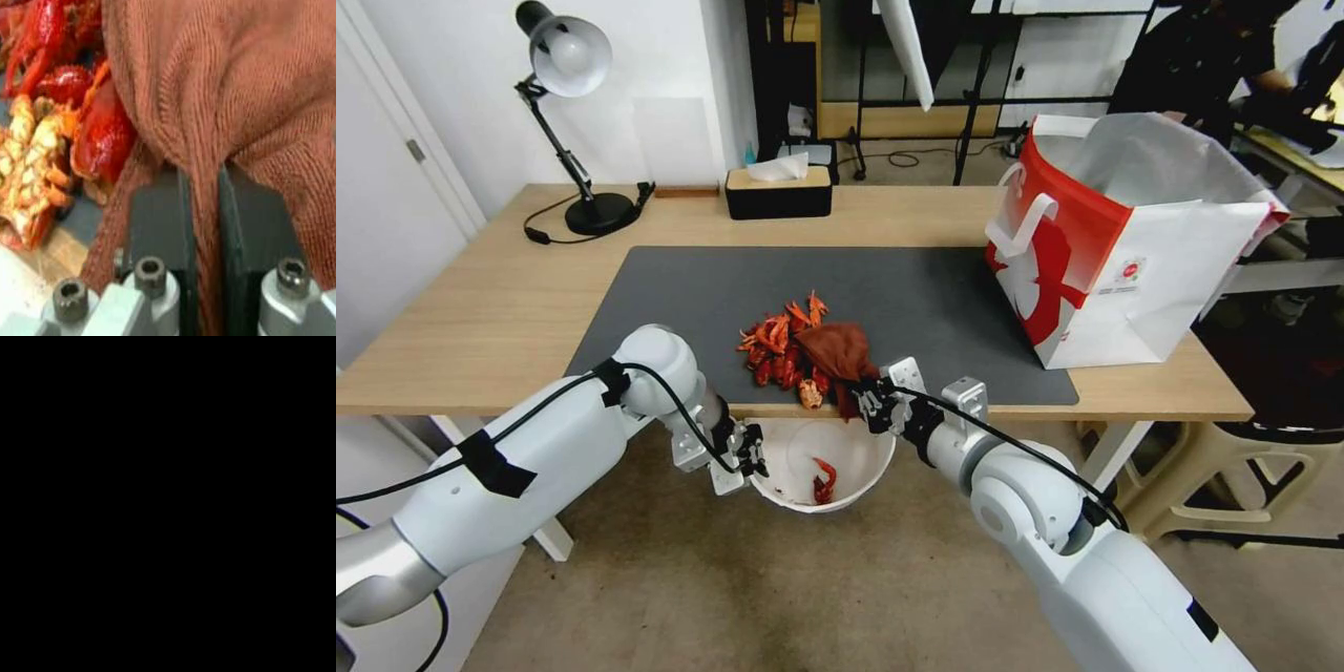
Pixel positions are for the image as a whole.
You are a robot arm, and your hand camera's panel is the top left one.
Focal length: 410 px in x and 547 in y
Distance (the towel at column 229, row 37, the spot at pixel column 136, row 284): 8.8 cm.
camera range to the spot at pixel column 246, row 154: 13.8 cm.
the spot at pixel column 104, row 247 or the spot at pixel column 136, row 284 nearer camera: The spot at pixel column 136, row 284.
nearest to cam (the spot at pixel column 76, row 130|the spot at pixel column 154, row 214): The spot at pixel column 154, row 214.
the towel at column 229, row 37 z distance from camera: 14.8 cm.
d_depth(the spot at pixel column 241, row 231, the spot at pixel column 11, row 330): 2.3 cm.
